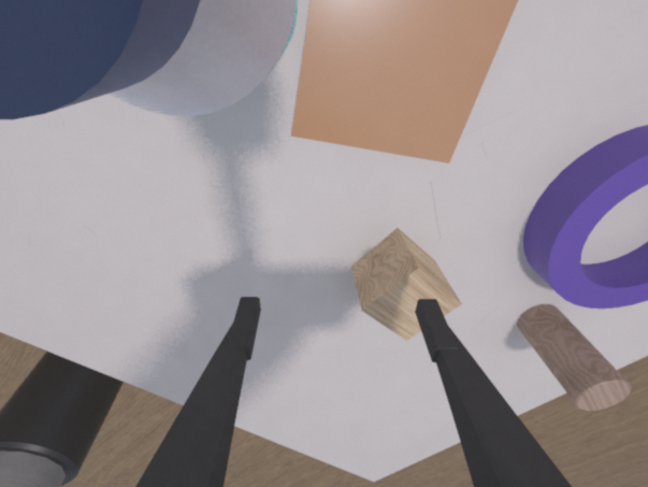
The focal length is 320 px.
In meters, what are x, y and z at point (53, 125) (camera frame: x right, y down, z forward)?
(-0.131, -0.057, 0.145)

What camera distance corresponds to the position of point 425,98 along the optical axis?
15.0 cm

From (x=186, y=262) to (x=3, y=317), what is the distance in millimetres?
138

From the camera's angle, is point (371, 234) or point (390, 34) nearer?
point (390, 34)

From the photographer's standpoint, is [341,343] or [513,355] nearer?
[341,343]

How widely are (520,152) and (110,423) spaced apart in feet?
7.966

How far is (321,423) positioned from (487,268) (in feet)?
0.709

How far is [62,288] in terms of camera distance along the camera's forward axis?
0.658 feet

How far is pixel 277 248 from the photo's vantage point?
0.642 feet

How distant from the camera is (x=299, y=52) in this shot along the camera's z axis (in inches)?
5.38

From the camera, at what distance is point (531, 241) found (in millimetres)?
198

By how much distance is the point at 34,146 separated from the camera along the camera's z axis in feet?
0.492

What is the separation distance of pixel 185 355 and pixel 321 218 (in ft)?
0.519

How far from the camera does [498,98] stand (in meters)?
0.155

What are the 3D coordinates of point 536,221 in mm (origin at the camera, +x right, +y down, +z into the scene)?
(125, -13, 190)

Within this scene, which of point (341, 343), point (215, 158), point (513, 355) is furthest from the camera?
point (513, 355)

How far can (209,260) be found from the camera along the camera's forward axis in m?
0.197
